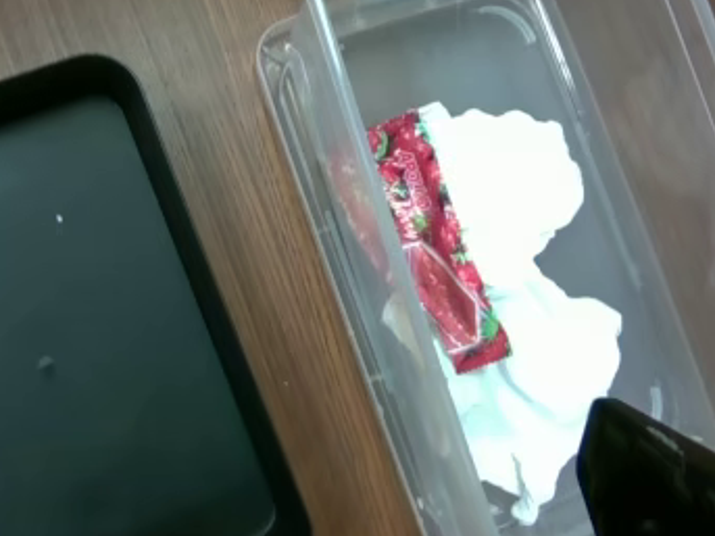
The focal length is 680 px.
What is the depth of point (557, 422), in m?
0.36
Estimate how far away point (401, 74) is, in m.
0.40
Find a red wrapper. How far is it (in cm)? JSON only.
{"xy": [449, 284], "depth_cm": 34.5}
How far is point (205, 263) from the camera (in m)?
0.36
